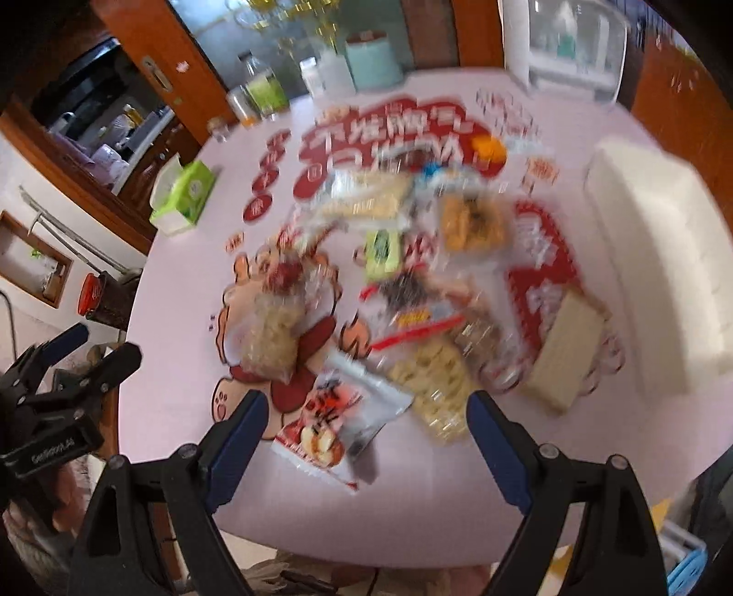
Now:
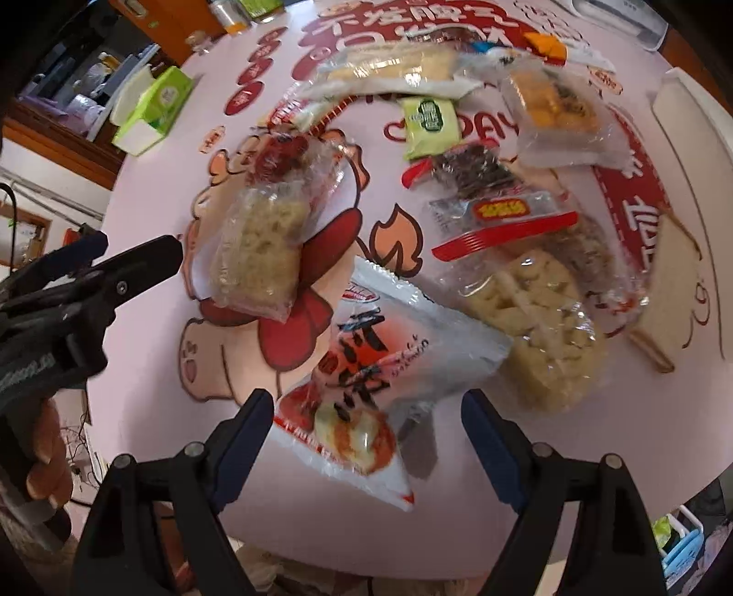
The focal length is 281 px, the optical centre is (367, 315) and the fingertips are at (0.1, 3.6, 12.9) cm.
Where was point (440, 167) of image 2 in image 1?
[382, 290]
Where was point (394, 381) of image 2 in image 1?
[343, 415]
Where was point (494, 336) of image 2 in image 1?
[401, 394]
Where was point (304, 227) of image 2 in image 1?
[301, 326]
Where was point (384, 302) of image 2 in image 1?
[342, 374]
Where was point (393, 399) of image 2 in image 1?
[342, 424]
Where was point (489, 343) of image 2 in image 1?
[398, 398]
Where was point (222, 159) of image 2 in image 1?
[244, 263]
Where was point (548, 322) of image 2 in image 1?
[438, 385]
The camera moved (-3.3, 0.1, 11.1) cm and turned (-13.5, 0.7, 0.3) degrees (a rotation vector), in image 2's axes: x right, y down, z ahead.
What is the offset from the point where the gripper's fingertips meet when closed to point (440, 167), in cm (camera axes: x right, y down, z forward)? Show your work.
Same point in image 1: (382, 290)
Lens distortion: too large to triangulate
Depth ≈ 14.5 cm
Right of the camera ≈ 4.4 cm
Down from the camera ≈ -8.7 cm
Offset = (right, down, depth) - fingertips = (4.4, -8.7, 14.5) - (0.1, 3.6, 12.9) = (4.3, -12.3, 1.6) cm
Between the fingers? no
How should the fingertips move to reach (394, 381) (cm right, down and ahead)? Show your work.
Same point in image 1: (343, 415)
Lens distortion: small
Without the rotation = (343, 415) rotated by (13.5, -0.7, -0.3) degrees = (341, 345)
Disparity in x = 341 - 394 = -53 px
Pixels from centre = 341 - 367 = -26 px
Depth = (focal length × move right - pixels from centre × move ahead) / disparity = (281 × (-3.3) - (-26) × 11.1) / (-53) = (-927.3 - (-288.6)) / (-53) = -638.7 / (-53) = 12.1 cm
Right of the camera = (x - centre x) × depth / focal length = (394 - 367) × 12.1 / 281 = 1.2 cm
Down from the camera = (y - centre y) × depth / focal length = (381 - 315) × 12.1 / 281 = 2.8 cm
Offset = (right, down, depth) - fingertips = (1.2, 2.8, 12.1) - (0.1, 3.6, 12.9) = (1.1, -0.8, -0.8) cm
Between the fingers? yes
